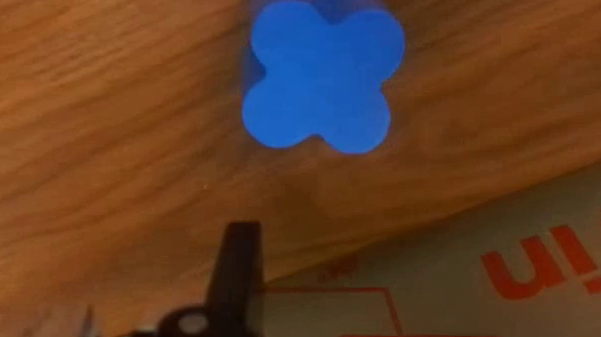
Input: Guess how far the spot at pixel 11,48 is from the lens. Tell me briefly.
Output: Depth: 212 mm.
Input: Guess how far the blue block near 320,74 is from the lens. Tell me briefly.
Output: Depth: 181 mm.
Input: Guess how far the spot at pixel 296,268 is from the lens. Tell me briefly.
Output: Depth: 247 mm.
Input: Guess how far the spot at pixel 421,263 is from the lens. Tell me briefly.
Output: Depth: 232 mm.
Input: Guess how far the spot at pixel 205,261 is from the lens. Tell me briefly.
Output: Depth: 244 mm.
